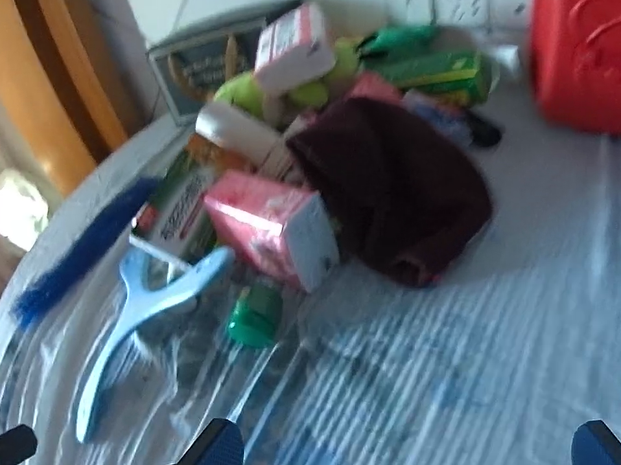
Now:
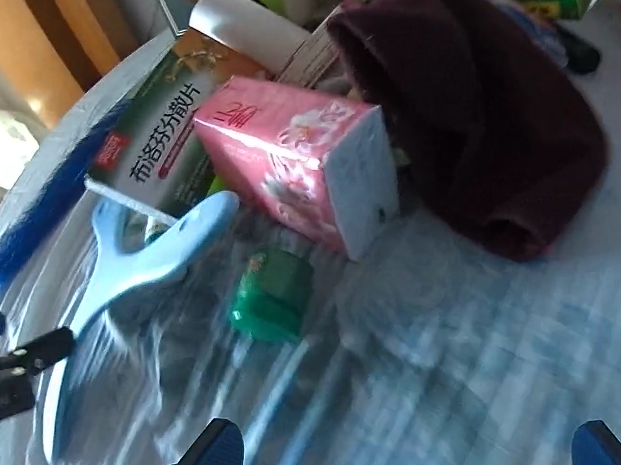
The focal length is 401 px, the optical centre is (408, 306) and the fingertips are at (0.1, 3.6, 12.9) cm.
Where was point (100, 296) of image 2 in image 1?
[129, 322]
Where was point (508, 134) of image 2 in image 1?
[407, 204]
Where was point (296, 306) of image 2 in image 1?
[272, 321]
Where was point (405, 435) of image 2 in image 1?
[338, 400]
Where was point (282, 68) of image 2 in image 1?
[262, 162]
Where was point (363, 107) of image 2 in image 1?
[309, 193]
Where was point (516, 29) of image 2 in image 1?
[423, 126]
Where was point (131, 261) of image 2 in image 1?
[156, 296]
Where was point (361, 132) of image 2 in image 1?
[307, 209]
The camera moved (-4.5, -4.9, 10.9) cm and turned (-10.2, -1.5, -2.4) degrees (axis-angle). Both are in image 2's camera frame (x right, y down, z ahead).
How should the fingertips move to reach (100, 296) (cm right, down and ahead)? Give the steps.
Same point in image 1: (129, 322)
Lens distortion: large, but it mostly cancels out here
Corrected for the turn = (129, 322) rotated by (10.2, 1.5, 2.4) degrees = (142, 239)
Parallax in y = 239 - 296 = -57 px
Pixels from centre = 239 - 306 = -67 px
Depth = (focal length · move down - pixels from centre · move ahead) / parallax = (401 · (-4.9) - (-67) · 10.9) / (-57) = (-1964.9 - (-730.3)) / (-57) = -1234.6 / (-57) = 21.7 cm
Right of the camera ≈ -21.4 cm
Down from the camera ≈ -0.6 cm
Offset = (right, down, depth) - fingertips = (-21.4, -0.6, 21.7) - (0.1, 3.6, 12.9) = (-21.5, -4.2, 8.8) cm
Between the fingers? no
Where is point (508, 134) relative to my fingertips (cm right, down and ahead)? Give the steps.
Same point in image 1: (407, 204)
Lens distortion: too large to triangulate
Estimated depth ≈ 21.2 cm
Right of the camera ≈ 5.8 cm
Down from the camera ≈ -10.0 cm
Offset = (right, down, depth) - fingertips = (5.8, -10.0, 21.2) - (0.1, 3.6, 12.9) = (5.7, -13.6, 8.3) cm
Between the fingers? no
